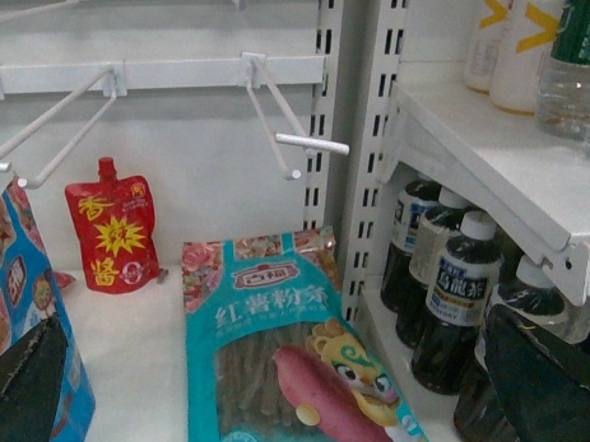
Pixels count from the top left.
(1) Estimate how far from the lens the red pouch at pixel column 112, row 238 is.
Solution: 619 millimetres
(2) Estimate how far from the lens the teal noodle bag at pixel column 297, row 391 is.
Solution: 445 millimetres
(3) How wide does the hand have to open to take the red pouch at pixel column 112, row 238?
Solution: 95 millimetres
(4) If you measured straight from the red pouch at pixel column 112, row 238 to the teal noodle bag at pixel column 297, row 391 with a ruler, what would you get?
Solution: 293 millimetres
